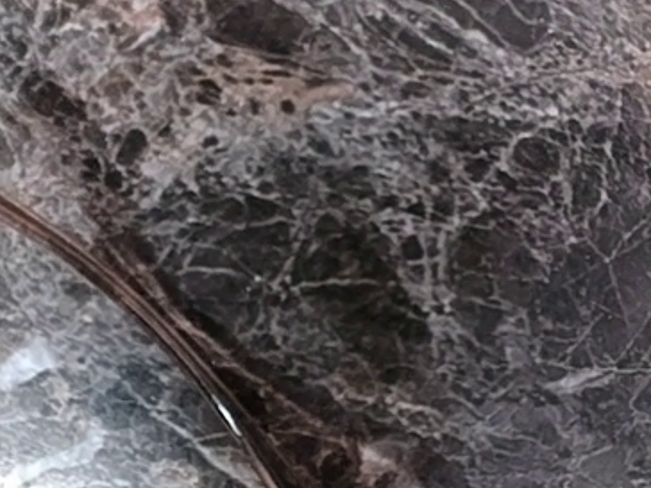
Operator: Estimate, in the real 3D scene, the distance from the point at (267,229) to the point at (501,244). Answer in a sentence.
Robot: I get 37 mm.
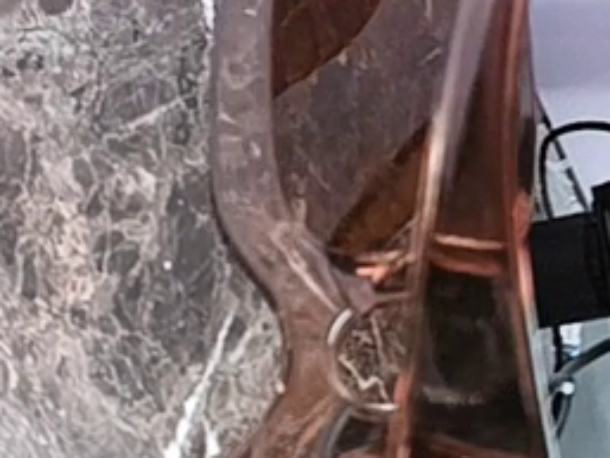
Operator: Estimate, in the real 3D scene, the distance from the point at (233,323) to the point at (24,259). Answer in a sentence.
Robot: I get 89 mm.
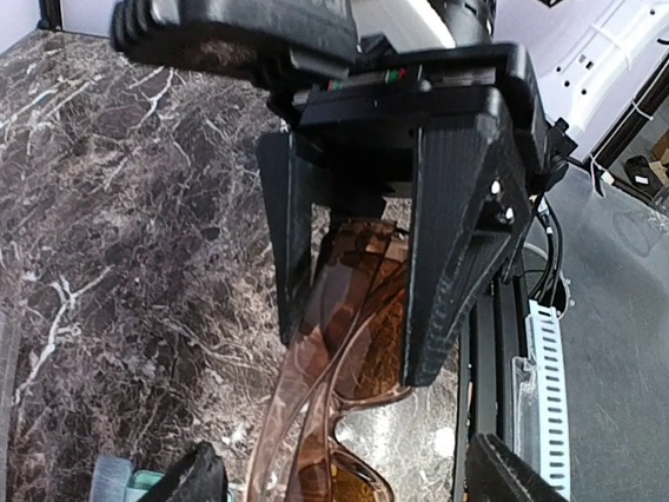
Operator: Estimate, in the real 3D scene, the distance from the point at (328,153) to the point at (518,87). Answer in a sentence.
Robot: I get 71 mm.
